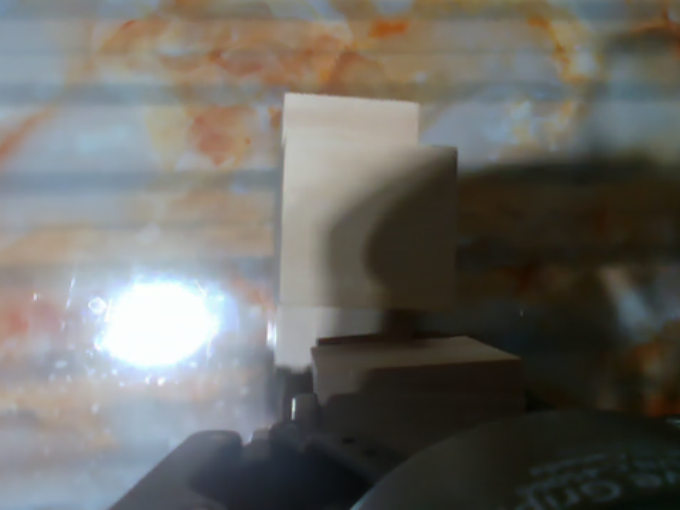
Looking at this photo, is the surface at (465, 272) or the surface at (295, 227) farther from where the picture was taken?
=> surface at (465, 272)
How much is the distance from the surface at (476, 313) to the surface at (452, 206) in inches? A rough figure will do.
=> 5
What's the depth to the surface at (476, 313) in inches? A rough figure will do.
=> 13
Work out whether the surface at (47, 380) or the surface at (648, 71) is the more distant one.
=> surface at (648, 71)
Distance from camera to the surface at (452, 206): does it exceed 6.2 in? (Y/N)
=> Y
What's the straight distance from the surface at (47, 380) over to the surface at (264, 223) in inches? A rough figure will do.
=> 5
